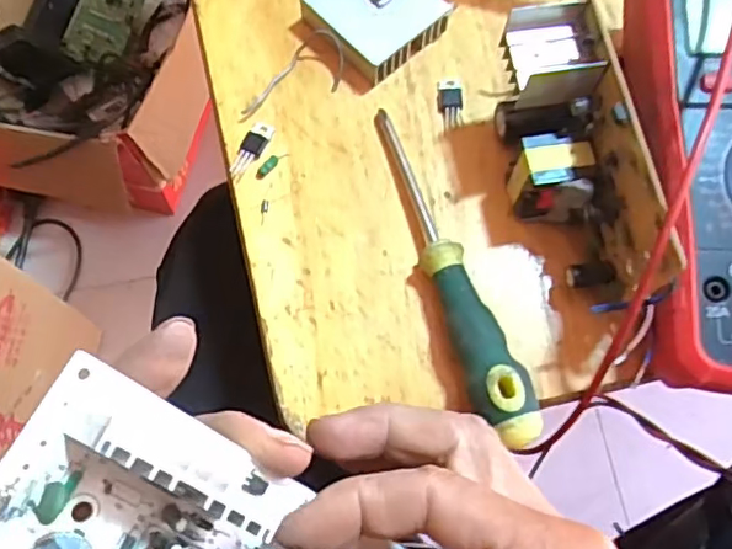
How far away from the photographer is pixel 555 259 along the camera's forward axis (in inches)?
12.09

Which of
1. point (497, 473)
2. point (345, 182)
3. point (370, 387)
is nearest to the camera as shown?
point (497, 473)

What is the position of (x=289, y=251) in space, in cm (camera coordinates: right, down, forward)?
(-3.3, -1.0, 31.0)

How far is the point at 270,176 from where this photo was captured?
32.1 cm

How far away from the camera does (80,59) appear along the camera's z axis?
0.915 meters

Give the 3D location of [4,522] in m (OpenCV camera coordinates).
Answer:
(-0.094, 0.064, 0.183)

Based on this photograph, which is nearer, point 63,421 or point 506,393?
point 63,421

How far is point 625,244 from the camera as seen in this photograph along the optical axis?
275mm

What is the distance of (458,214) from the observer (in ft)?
1.035

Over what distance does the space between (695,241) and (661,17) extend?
0.090m

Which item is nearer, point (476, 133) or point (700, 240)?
point (700, 240)

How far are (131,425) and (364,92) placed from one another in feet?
0.646

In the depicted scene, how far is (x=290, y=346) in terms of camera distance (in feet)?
0.972

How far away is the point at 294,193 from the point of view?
1.047ft

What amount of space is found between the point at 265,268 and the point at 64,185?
1.925ft

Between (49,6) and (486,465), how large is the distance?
906 millimetres

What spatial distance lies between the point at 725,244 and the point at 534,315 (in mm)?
75

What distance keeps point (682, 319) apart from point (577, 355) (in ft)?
0.153

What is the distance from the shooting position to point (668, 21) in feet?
0.923

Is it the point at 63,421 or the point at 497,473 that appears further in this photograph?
the point at 497,473

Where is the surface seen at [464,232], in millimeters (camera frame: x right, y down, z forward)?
(43, -18, 313)

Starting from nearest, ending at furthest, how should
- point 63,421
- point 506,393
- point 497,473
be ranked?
point 63,421 → point 497,473 → point 506,393

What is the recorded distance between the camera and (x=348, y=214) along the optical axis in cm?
31.4
